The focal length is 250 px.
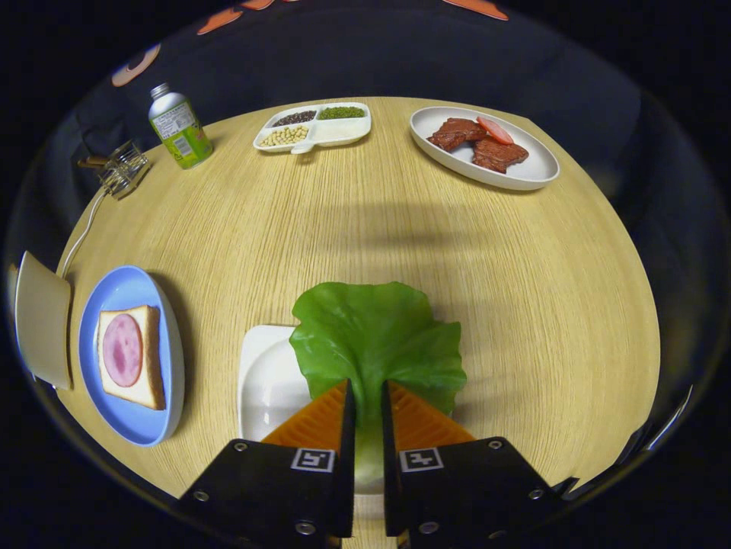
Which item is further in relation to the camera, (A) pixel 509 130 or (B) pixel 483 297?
(A) pixel 509 130

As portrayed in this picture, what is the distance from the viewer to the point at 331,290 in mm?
162

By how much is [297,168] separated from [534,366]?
12.76 inches

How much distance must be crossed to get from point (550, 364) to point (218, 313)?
274 millimetres

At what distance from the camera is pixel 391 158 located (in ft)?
0.849

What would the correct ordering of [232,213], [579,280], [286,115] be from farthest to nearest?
[286,115], [232,213], [579,280]

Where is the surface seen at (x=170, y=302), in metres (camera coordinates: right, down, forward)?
(-0.187, 0.028, 0.186)

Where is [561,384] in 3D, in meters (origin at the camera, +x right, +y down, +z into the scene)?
(0.159, 0.100, 0.136)

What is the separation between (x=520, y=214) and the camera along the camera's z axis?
216mm

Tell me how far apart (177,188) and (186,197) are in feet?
0.159

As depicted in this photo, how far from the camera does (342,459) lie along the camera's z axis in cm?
6.6

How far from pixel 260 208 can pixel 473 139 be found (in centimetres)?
26.1

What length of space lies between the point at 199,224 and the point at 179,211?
0.062 meters

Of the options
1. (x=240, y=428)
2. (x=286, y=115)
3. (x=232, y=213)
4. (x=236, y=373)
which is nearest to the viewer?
(x=240, y=428)

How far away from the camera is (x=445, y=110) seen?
0.275 metres

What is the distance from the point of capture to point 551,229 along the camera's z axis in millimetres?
207

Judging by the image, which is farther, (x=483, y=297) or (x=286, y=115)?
(x=286, y=115)

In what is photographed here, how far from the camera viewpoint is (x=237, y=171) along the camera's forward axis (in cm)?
27.0

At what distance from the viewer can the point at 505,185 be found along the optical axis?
0.690 ft

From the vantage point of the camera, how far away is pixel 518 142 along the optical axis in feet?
0.847

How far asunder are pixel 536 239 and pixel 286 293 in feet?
0.769

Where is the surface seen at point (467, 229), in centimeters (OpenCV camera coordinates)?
(9.0, -4.6, 20.7)

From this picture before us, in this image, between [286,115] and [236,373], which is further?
[286,115]
